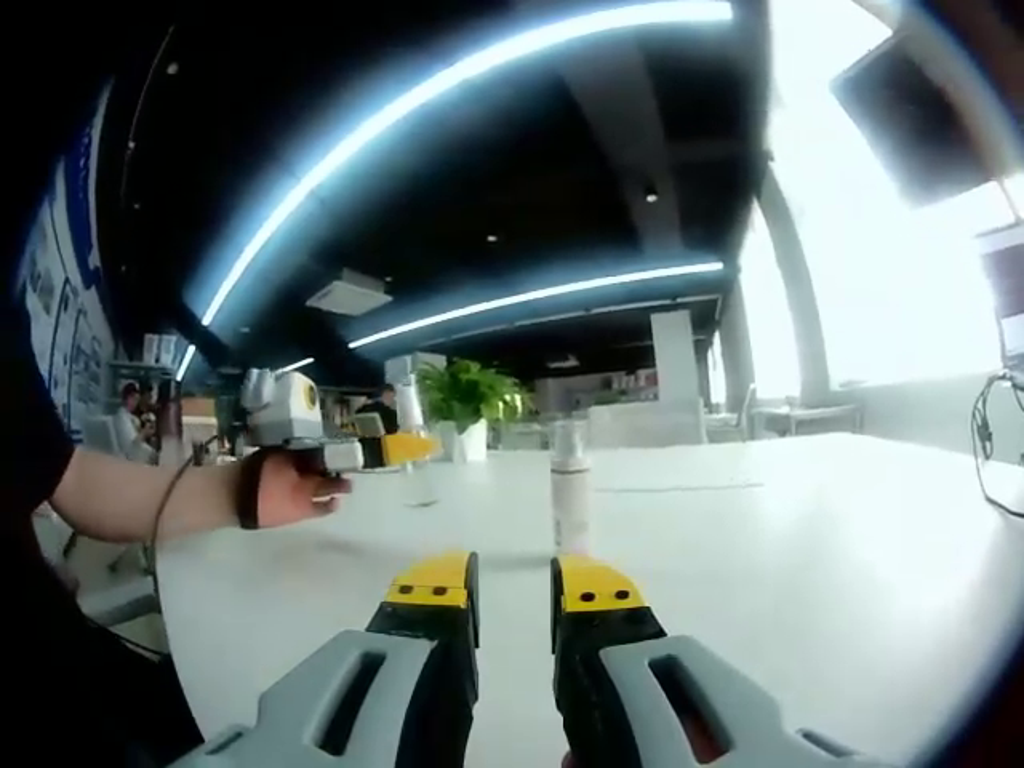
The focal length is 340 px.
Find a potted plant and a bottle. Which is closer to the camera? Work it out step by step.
Potted plant: pixel (464, 392), depth ≈ 93.1 cm
Bottle: pixel (410, 410), depth ≈ 30.4 cm
Compare the depths: 30.4 < 93.1
Closer: bottle
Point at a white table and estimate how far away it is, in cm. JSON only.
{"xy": [800, 530], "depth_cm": 22.8}
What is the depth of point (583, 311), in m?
4.677
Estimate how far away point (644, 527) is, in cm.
34.5
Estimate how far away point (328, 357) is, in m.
4.785
